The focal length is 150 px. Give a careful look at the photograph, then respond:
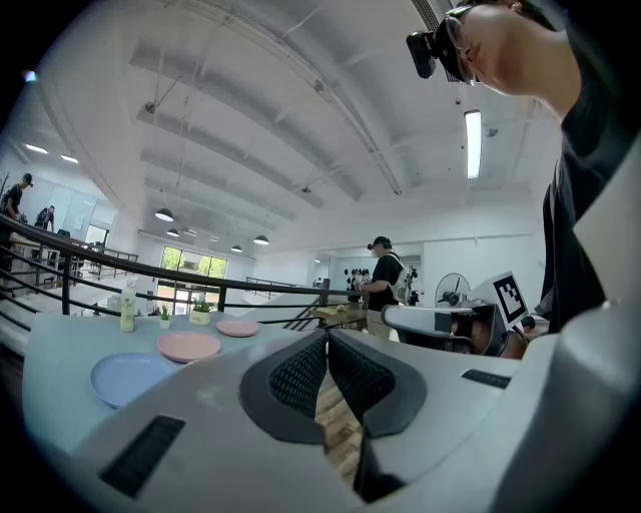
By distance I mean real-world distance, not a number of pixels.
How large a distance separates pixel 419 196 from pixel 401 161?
3.677 feet

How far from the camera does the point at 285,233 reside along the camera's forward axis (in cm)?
600.4

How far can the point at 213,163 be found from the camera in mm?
3090

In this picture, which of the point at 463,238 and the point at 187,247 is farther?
the point at 187,247

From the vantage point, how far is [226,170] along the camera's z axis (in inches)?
133.89

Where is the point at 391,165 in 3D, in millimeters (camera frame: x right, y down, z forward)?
(1306, -1752, 2546)

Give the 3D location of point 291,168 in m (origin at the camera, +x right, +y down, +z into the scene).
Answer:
(-0.788, -2.188, 3.451)

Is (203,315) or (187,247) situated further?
(187,247)

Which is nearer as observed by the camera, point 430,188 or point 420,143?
point 420,143

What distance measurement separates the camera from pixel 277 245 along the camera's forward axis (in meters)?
6.160

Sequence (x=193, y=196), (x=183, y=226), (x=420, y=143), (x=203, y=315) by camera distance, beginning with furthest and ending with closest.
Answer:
(x=183, y=226) > (x=193, y=196) > (x=420, y=143) > (x=203, y=315)

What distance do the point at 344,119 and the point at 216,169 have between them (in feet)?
11.760

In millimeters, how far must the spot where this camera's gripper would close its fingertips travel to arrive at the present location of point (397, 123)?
2950

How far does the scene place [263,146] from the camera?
9.075 ft

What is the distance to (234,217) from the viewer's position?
18.066 feet

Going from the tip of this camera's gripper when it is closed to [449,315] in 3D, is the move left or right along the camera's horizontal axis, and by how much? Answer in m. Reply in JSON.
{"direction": "right", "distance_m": 0.130}

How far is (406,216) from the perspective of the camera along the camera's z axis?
325.5 centimetres

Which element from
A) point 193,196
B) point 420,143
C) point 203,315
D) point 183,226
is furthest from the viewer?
point 183,226

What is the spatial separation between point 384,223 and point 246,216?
492.8 cm

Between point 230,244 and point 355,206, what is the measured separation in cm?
562.5

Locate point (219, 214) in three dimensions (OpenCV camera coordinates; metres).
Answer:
(-4.060, -1.623, 5.179)

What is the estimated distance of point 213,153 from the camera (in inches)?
108.71

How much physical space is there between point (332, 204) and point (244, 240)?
14.385ft

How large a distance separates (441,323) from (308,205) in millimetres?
5239

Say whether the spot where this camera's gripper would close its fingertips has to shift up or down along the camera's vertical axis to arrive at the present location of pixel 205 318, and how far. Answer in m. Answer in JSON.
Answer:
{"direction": "down", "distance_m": 0.308}

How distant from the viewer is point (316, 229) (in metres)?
5.047

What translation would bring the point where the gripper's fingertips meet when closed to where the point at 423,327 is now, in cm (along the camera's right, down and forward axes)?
(9.8, 2.3, 2.7)
